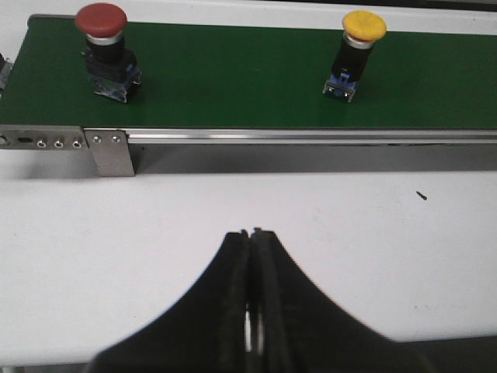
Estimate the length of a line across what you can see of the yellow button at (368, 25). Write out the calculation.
Physical size ~ 3.5 cm
Edges: (343, 23), (386, 27)
Size in pixels = sqrt((386 - 343)**2 + (27 - 23)**2) = 43 px
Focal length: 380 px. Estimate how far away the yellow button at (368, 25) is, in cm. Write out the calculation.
Distance = focal length * physical size / size in pixels = 380 * 3.5 / 43 = 30.9 cm
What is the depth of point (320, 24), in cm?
57.1
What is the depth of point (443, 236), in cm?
38.0
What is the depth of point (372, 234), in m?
0.37
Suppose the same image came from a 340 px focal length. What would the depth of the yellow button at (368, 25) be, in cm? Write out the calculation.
Distance = focal length * physical size / size in pixels = 340 * 3.5 / 43 = 27.7 cm
